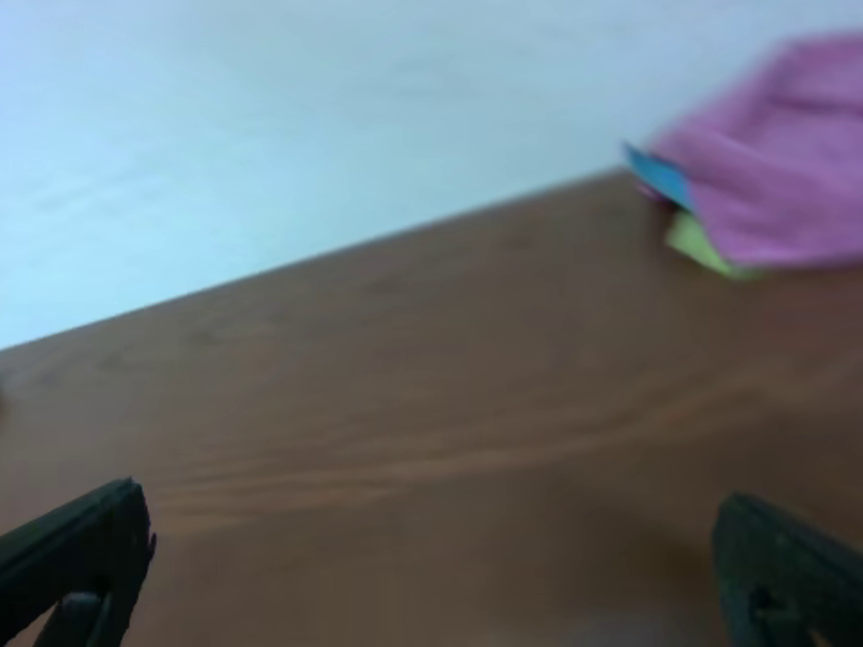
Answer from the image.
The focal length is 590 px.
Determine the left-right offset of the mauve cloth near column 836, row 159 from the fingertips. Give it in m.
Right: 0.26 m.

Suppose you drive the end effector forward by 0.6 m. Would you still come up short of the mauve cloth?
No.

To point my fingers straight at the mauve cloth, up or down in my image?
Up.

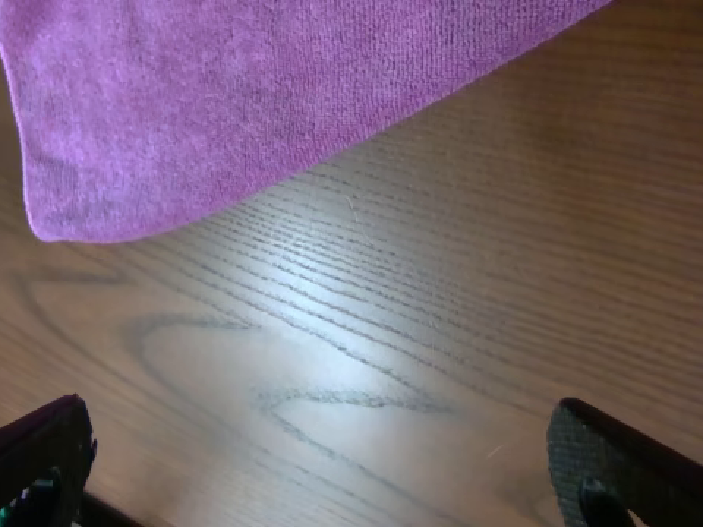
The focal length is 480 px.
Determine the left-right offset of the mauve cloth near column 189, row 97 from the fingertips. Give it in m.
Left: 0.06 m.

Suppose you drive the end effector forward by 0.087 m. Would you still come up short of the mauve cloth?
Yes.

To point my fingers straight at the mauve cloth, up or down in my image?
Up.

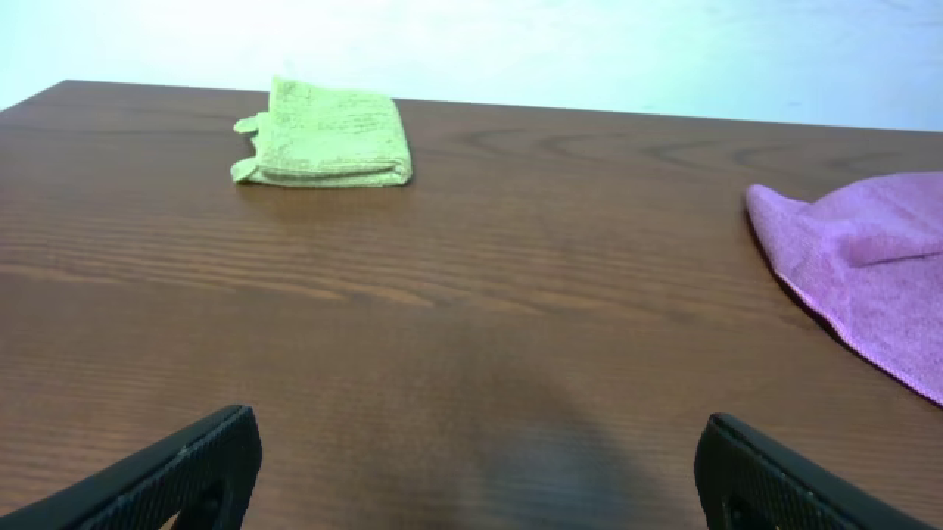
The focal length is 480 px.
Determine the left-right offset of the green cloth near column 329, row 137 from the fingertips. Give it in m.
Left: 0.13 m.

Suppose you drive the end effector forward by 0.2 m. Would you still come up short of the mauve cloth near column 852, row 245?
Yes.

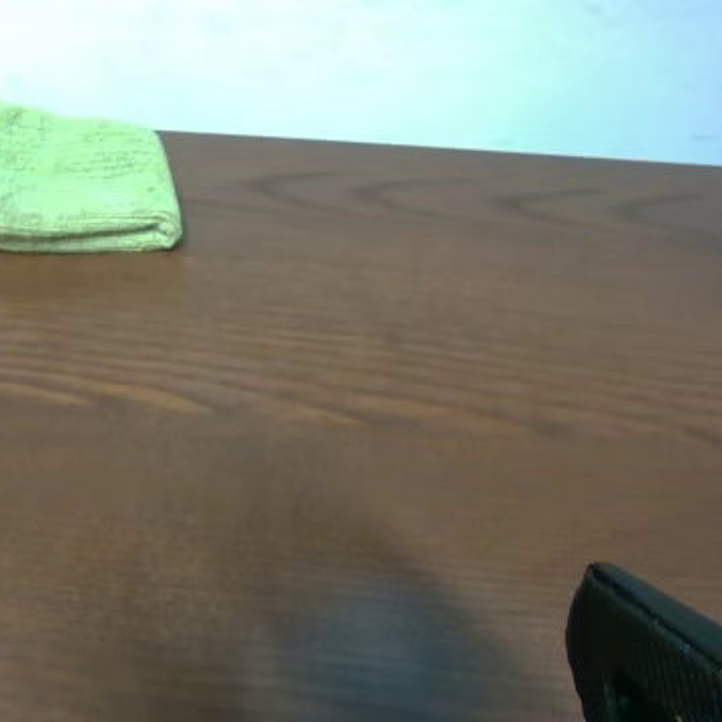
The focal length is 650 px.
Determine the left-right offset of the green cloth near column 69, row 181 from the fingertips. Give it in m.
Left: 0.13 m.

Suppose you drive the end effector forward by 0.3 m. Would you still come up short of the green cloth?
Yes.

